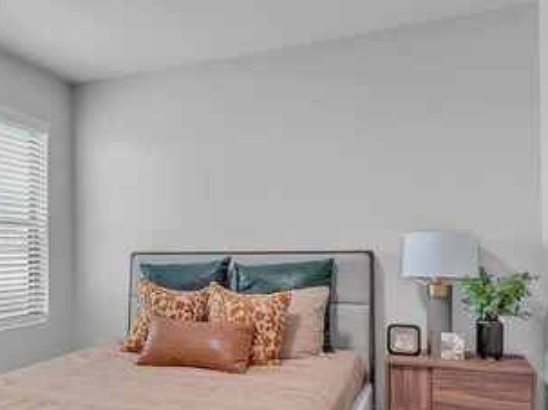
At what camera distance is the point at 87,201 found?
13.7 ft

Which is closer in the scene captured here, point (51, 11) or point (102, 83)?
point (51, 11)

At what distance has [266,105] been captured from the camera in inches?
151

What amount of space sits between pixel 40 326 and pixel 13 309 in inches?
11.1

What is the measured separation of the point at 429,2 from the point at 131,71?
2.13 meters

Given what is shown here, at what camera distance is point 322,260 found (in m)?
3.42

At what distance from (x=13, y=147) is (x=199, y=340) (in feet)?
7.03

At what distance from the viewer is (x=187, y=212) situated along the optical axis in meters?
3.94

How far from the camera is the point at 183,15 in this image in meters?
3.22

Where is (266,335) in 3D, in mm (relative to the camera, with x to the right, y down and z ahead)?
(-51, 714, 2831)

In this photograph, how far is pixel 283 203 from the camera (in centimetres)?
375

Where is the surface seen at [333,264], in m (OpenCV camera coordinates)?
(0.36, 0.40, 3.46)

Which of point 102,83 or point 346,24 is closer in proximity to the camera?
point 346,24

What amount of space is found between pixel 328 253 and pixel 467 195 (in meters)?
0.89

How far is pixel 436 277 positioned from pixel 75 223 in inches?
110

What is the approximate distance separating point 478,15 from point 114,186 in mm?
2733

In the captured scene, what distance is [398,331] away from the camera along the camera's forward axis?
3324mm

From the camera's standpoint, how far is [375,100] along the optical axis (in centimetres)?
366

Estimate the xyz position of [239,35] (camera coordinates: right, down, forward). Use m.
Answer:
(-0.25, -1.10, 3.56)

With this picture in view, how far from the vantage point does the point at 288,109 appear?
149 inches
